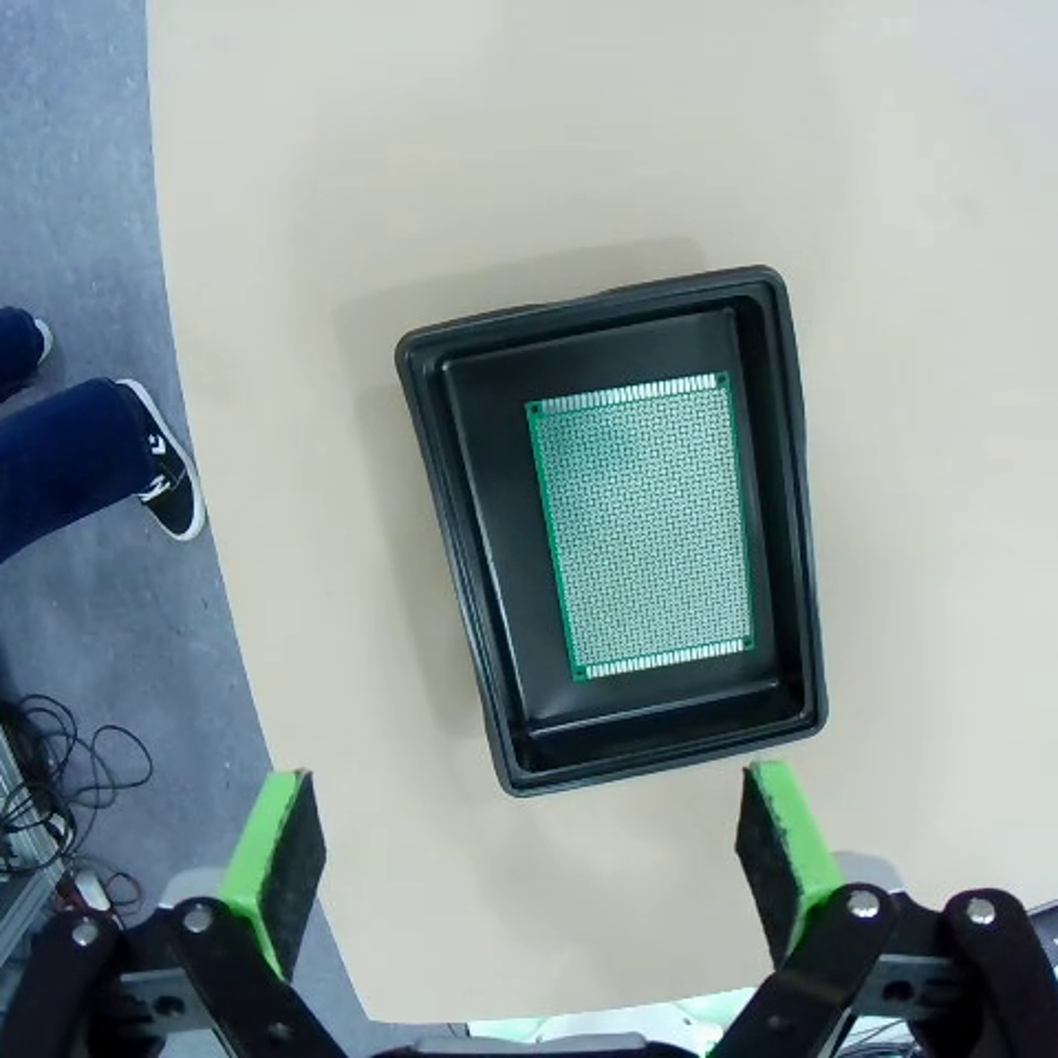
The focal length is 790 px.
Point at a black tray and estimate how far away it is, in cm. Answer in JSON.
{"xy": [560, 732], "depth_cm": 33.5}
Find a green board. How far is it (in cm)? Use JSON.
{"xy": [640, 461], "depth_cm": 30.4}
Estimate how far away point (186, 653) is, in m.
1.26
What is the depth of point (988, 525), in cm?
31.8
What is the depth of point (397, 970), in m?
0.39
